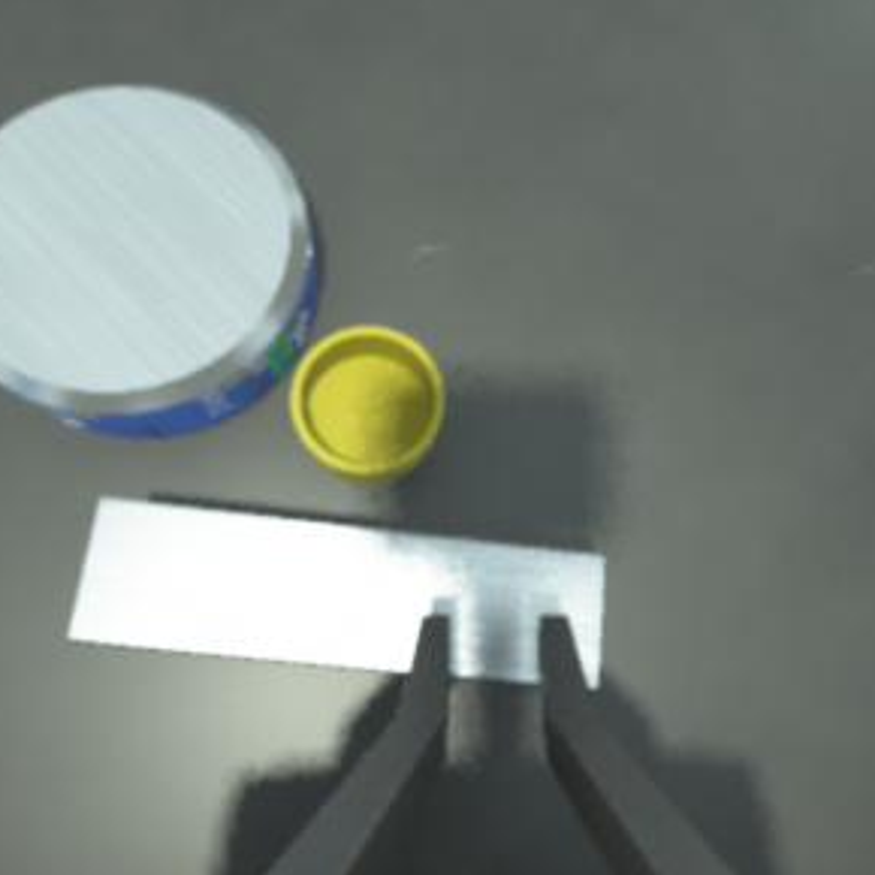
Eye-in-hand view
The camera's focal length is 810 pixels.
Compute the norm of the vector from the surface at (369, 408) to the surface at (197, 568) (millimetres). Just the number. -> 64
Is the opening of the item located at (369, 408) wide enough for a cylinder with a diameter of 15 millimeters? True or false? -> True.
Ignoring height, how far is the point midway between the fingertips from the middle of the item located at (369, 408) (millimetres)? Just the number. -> 60
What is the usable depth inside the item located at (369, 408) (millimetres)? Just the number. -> 17
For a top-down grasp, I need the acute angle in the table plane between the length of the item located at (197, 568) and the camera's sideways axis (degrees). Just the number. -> 6
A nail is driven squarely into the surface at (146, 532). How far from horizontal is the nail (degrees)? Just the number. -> 90
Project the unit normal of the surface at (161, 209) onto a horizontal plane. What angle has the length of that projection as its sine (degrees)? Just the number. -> 0
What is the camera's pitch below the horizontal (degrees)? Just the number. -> 77
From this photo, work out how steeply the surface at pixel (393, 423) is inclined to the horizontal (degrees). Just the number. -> 0
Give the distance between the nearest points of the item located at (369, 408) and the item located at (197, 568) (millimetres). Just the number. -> 14
